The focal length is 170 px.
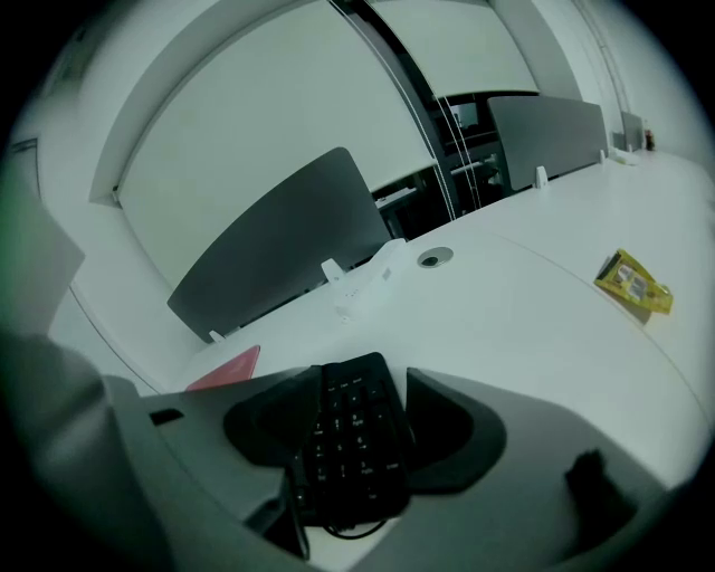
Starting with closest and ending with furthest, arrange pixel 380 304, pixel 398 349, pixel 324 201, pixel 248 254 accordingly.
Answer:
1. pixel 398 349
2. pixel 380 304
3. pixel 324 201
4. pixel 248 254

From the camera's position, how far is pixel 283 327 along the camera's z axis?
36.2 cm

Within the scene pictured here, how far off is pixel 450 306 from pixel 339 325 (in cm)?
17.2

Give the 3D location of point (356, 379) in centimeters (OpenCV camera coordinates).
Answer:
(-0.3, 8.9, 15.1)

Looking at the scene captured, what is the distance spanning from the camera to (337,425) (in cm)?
11.6

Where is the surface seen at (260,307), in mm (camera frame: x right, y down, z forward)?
(-292, 63, 453)

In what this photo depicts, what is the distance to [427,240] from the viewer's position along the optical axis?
35.2 cm

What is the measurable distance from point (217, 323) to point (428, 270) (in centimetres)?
66.6

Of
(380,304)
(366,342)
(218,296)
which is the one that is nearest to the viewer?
(366,342)

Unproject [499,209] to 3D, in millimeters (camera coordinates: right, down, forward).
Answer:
(322, -178, 305)

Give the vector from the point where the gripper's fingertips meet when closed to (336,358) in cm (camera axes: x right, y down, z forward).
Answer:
(-2.5, 4.5, 11.2)

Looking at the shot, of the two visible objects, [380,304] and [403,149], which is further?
[403,149]

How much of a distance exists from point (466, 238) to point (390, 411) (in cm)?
31.5

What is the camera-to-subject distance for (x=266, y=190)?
0.452 metres

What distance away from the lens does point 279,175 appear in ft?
1.430

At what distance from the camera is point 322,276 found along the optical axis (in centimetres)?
41.1

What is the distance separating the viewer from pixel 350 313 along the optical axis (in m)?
0.259

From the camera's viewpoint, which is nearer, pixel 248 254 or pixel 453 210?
pixel 248 254

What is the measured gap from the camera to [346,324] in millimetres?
266

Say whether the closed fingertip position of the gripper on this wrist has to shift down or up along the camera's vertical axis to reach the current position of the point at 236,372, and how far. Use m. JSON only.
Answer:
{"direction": "down", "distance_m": 0.138}

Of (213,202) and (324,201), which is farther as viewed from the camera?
(213,202)

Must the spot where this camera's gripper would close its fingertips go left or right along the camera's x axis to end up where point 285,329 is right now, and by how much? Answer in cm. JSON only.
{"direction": "left", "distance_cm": 16.0}

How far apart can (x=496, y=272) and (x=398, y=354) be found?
0.563 ft

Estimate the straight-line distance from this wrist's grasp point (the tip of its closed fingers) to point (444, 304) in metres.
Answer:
0.151

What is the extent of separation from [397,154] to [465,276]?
1.441 feet

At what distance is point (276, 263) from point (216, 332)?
0.411 meters

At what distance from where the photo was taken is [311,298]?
411 millimetres
